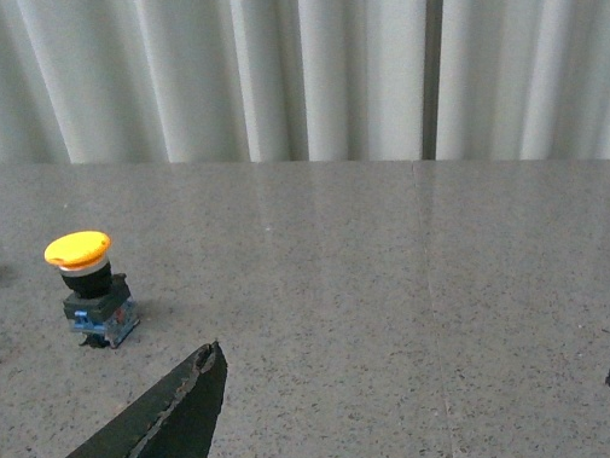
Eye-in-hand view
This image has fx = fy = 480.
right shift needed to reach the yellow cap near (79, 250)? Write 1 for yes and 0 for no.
0

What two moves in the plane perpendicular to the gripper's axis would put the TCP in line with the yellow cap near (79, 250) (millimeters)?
193 mm left, then 87 mm down

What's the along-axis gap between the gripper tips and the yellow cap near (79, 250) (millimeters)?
approximately 189 mm

